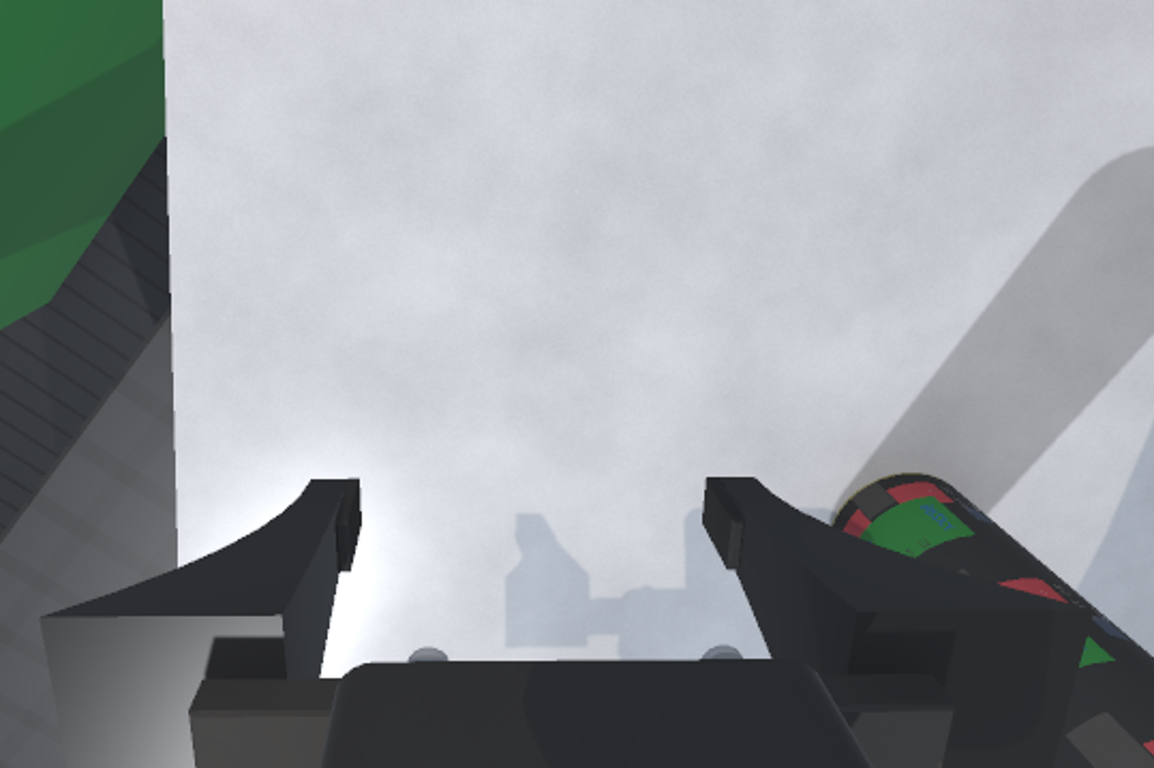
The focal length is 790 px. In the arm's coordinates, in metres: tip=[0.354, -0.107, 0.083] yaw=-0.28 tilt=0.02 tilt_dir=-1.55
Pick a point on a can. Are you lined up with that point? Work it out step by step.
Can: at (1112, 674)
Going straight down, the gripper lands at: (500, 307)
Offset right in the image ≈ 0.144 m
Offset up in the image ≈ -0.064 m
Image right, in the arm's axes = (cos(yaw), sin(yaw)) = (cos(-0.28), sin(-0.28)) = (0.961, -0.276)
Image up, in the arm's axes = (-sin(yaw), cos(yaw)) = (0.276, 0.961)
Move = offset right × image right + offset up × image up = 0.144 × (0.961, -0.276) + (-0.064) × (0.276, 0.961) = (0.121, -0.101) m
Goal = tip + move = (0.354, -0.107) + (0.121, -0.101) = (0.475, -0.208) m
Length of the move = √(0.121² + (-0.101)²) = 0.158 m
Lined up (within 0.02 m)? 0.158 ≥ 0.02, so no
